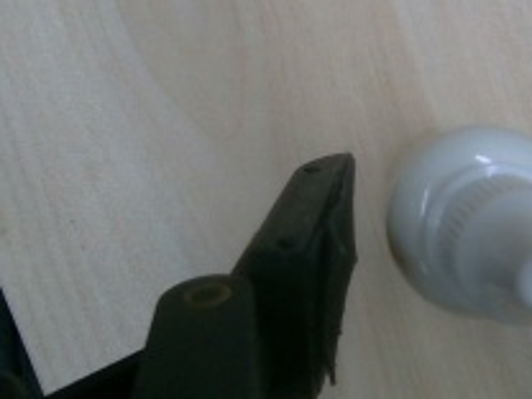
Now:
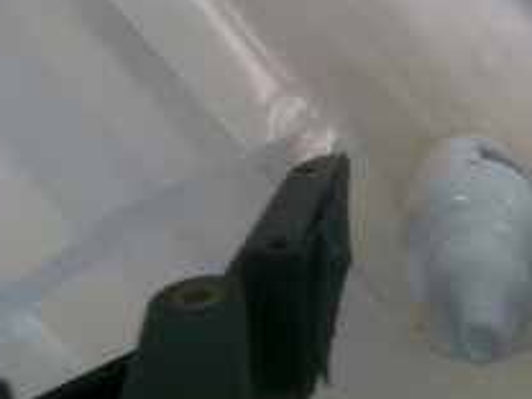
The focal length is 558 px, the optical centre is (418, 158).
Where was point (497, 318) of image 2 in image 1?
moved
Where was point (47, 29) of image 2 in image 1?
out of view
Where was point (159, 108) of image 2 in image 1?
out of view
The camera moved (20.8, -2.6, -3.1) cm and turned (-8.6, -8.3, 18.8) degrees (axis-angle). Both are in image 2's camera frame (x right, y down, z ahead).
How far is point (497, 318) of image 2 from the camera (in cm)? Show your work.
Same point in image 1: it moved, so can't triangulate
Estimated depth ≈ 6.9 cm
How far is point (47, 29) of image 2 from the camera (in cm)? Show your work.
Same point in image 1: out of view, so can't triangulate
Estimated depth ≈ 15.3 cm
